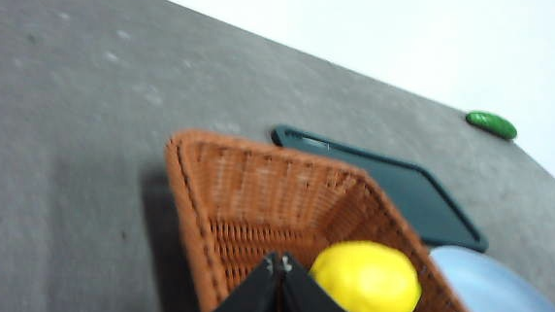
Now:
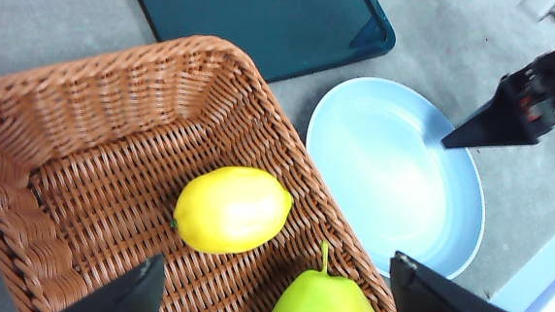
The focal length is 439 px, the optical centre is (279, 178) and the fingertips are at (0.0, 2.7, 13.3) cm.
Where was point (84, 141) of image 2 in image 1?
[236, 211]
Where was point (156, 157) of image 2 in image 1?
[289, 245]
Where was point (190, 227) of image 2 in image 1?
[329, 273]
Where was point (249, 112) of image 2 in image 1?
[375, 223]
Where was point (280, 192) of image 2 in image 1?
[413, 275]
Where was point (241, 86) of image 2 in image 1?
[369, 203]
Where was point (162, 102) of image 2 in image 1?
[301, 202]
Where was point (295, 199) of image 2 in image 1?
[423, 297]
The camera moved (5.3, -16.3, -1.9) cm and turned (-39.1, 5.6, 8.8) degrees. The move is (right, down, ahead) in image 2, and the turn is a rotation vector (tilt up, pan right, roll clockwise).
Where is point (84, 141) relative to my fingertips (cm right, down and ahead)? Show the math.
In image 1: (236, 211)
Lens distortion: small
Without the rotation = (236, 211) rotated by (39.1, -5.6, -8.8) degrees = (156, -115)
Parallax in y = -115 - 141 = -256 px
Pixels from centre = -115 - 178 = -293 px
Depth = (focal length * move down - pixels from centre * move ahead) / parallax = (439 * (-16.3) - (-293) * (-1.9)) / (-256) = (-7155.7 - 556.7) / (-256) = -7712.4 / (-256) = 30.1 cm
Right of the camera = (x - centre x) * depth / focal length = (84 - 279) * 30.1 / 439 = -13.4 cm
Down from the camera = (y - centre y) * depth / focal length = (141 - 178) * 30.1 / 439 = -2.5 cm
Offset = (right, down, depth) - fingertips = (-13.4, -2.5, 30.1) - (0.0, 2.7, 13.3) = (-13.4, -5.2, 16.8) cm
Between the fingers? no
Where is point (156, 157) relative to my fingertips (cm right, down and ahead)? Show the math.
In image 1: (289, 245)
Lens distortion: small
Without the rotation = (289, 245) rotated by (39.1, -5.6, -8.8) degrees = (228, -78)
Parallax in y = -78 - 157 = -235 px
Pixels from centre = -78 - 178 = -256 px
Depth = (focal length * move down - pixels from centre * move ahead) / parallax = (439 * (-16.3) - (-256) * (-1.9)) / (-235) = (-7155.7 - 486.4) / (-235) = -7642.1 / (-235) = 32.5 cm
Right of the camera = (x - centre x) * depth / focal length = (156 - 279) * 32.5 / 439 = -9.1 cm
Down from the camera = (y - centre y) * depth / focal length = (157 - 178) * 32.5 / 439 = -1.6 cm
Offset = (right, down, depth) - fingertips = (-9.1, -1.6, 32.5) - (0.0, 2.7, 13.3) = (-9.1, -4.3, 19.2) cm
Between the fingers? no
